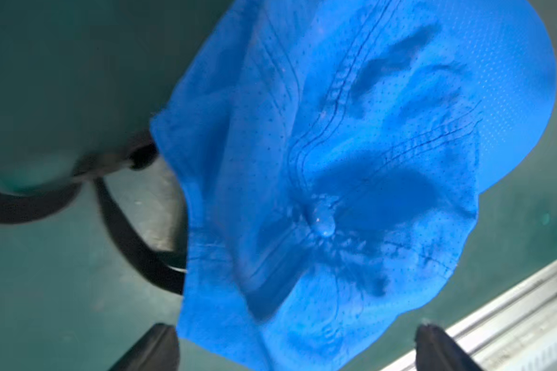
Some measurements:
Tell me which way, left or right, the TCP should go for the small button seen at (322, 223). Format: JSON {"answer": "right"}
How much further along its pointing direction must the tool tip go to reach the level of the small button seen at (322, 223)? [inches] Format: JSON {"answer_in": 1.9}
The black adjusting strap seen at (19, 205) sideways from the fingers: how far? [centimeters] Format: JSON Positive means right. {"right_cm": -13.4}
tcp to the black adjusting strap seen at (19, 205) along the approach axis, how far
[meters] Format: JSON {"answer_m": 0.066}
